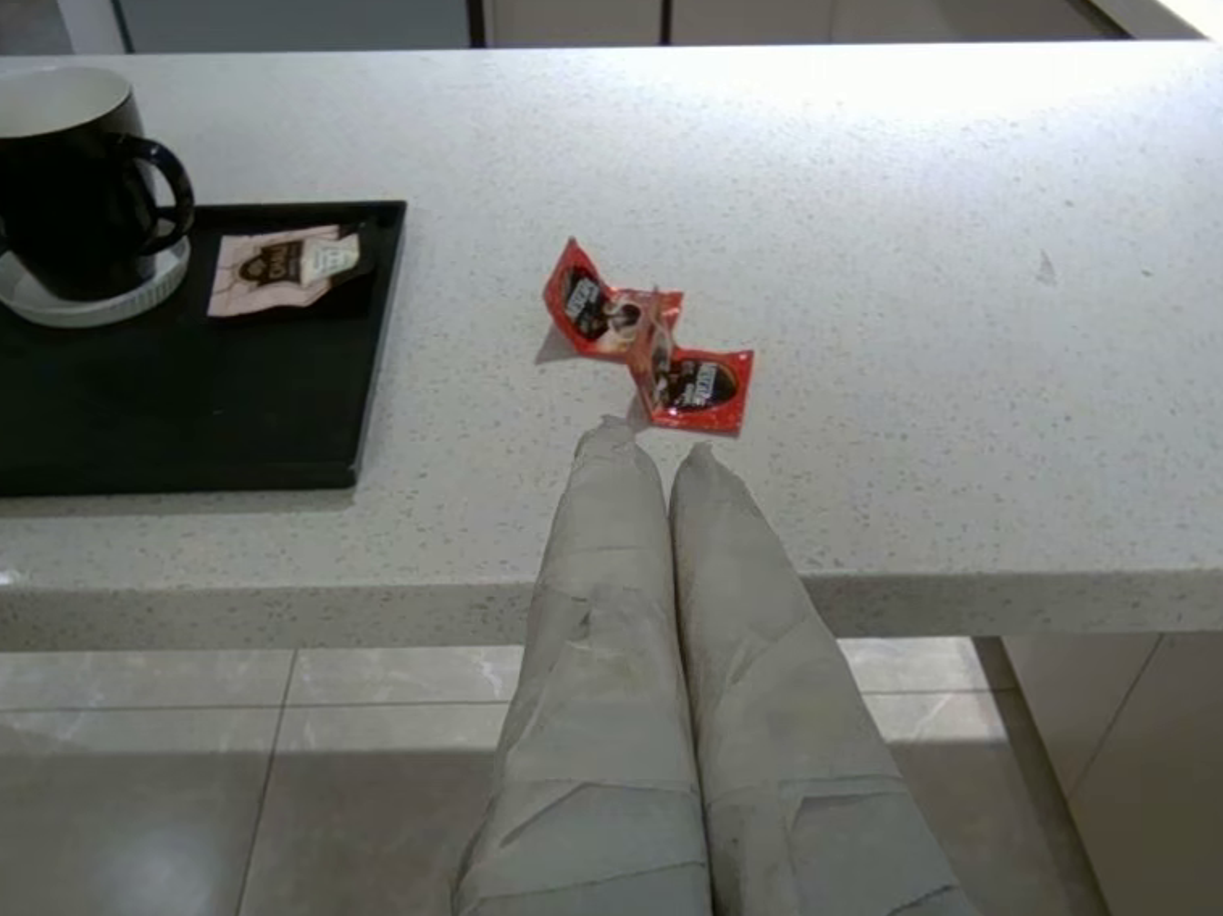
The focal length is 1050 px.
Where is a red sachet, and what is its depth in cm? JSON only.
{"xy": [689, 378], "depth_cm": 48.6}
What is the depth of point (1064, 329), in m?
0.52
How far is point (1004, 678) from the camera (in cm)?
152.7
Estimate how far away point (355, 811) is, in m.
1.37
